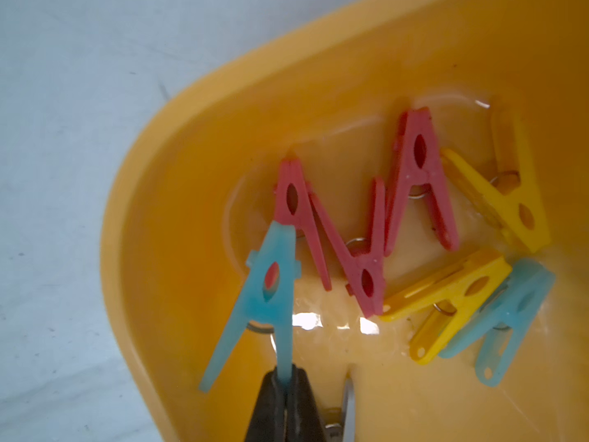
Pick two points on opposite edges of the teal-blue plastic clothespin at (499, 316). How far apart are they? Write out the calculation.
Physical size ≈ 4.7 cm
Edges: (479, 351), (534, 261)
Size in the image = sqrt((534 - 479)^2 + (351 - 261)^2) = 105 px
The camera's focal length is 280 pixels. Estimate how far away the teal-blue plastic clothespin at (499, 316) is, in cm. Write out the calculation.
Distance from the camera = focal length * physical size / size in the image = 280 * 4.7 / 105 = 12.5 cm
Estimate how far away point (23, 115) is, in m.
0.12
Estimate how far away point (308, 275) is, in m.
0.13
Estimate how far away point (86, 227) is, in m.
0.13
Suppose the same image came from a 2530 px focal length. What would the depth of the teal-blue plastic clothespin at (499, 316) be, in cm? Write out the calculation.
Distance from the camera = focal length * physical size / size in the image = 2530 * 4.7 / 105 = 113.2 cm
